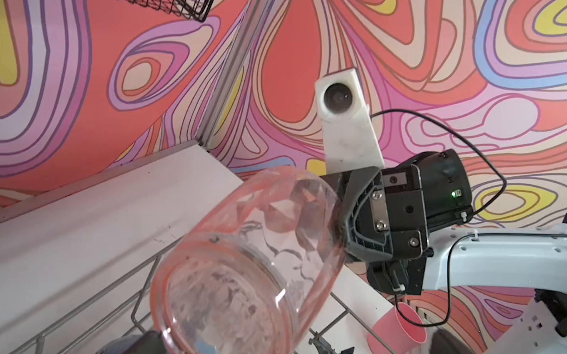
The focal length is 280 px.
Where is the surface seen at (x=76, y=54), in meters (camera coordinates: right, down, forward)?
(-0.290, -0.161, 0.415)

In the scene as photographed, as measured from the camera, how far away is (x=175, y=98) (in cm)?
66.4

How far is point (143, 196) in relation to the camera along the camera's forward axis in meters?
0.57

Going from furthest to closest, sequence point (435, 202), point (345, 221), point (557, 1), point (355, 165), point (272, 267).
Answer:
point (557, 1) > point (435, 202) > point (355, 165) > point (345, 221) > point (272, 267)

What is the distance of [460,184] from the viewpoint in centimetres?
25.6

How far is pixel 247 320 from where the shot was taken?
4.18 inches

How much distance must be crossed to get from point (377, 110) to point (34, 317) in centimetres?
67.6

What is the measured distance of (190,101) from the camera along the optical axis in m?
0.72

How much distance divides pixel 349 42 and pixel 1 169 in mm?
647

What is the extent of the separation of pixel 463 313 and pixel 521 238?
0.55m

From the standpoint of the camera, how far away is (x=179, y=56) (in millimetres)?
593

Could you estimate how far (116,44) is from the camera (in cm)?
45.8

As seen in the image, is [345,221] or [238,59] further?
[238,59]

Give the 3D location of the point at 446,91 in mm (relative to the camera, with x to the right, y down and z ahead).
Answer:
(347, -169, 583)

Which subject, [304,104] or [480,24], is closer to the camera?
[480,24]

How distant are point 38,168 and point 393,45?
2.249ft

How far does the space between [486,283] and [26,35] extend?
605mm

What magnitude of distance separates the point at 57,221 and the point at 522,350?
27.35 inches

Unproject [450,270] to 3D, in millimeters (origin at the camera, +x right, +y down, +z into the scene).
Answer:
(190, 99, 303)

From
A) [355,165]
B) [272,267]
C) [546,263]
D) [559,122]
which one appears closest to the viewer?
[272,267]

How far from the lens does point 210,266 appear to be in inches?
4.12

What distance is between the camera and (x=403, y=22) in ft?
1.90

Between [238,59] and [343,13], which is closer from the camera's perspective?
[343,13]
